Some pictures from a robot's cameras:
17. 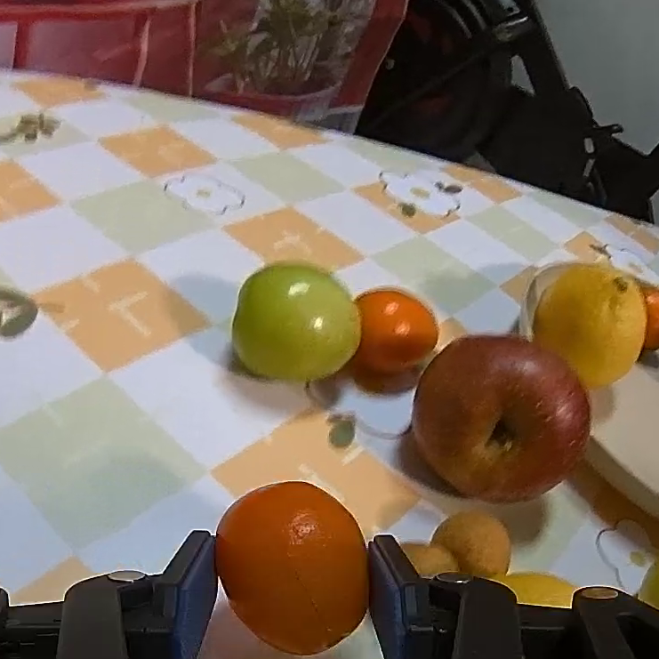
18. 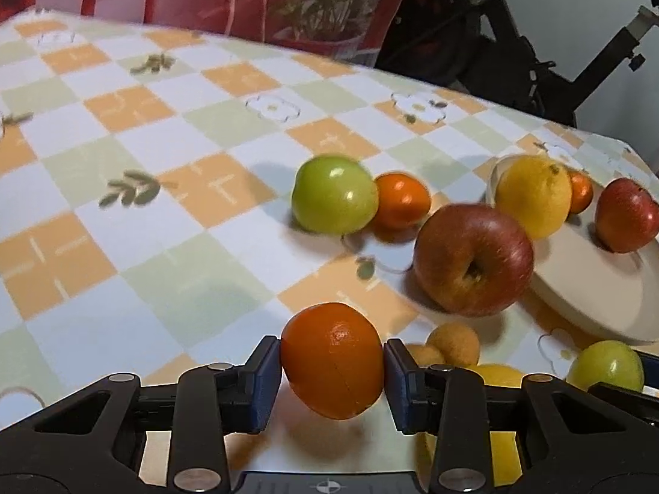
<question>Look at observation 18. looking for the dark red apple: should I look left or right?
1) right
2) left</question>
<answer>1) right</answer>
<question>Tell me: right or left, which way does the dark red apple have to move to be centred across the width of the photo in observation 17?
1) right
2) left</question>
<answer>2) left</answer>
